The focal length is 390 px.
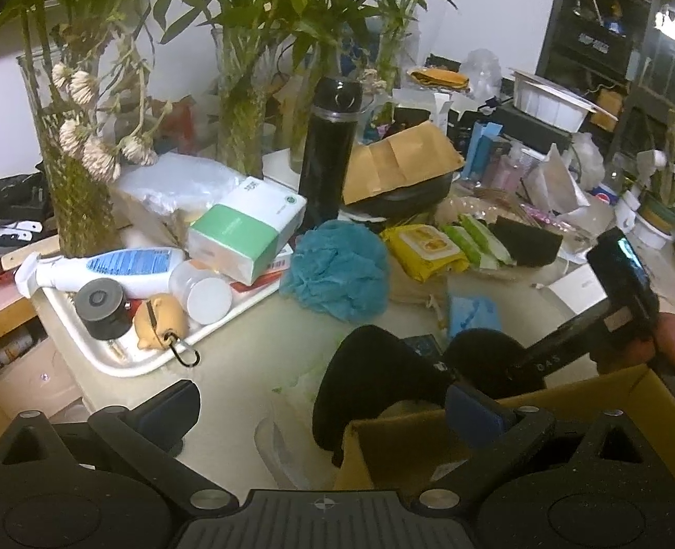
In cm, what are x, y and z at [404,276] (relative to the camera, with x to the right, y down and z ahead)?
(9.2, 0.2, 52.4)

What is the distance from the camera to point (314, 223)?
553 millimetres

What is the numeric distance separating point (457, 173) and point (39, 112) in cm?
83.6

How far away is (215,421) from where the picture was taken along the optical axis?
0.324m

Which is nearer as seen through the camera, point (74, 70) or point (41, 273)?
point (74, 70)

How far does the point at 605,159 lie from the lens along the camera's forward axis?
3.709 feet

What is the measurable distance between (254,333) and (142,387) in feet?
0.446

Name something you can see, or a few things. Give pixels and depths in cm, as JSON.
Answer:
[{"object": "cardboard box", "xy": [640, 407], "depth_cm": 22.8}, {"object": "teal bath pouf", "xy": [338, 271], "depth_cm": 41.0}, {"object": "black flask", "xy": [327, 157], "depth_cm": 49.6}]

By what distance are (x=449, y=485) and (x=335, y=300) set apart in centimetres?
36.4

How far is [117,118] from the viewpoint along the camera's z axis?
201mm

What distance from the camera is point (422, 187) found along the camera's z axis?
0.628 m

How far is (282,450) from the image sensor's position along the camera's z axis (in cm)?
30.9

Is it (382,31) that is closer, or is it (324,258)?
(324,258)

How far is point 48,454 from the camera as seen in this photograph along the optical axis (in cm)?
6.0

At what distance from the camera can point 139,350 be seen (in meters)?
0.358

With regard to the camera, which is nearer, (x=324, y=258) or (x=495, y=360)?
(x=495, y=360)

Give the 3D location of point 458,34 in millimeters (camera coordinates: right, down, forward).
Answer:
(494, -976, 1299)

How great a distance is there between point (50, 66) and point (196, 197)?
256mm
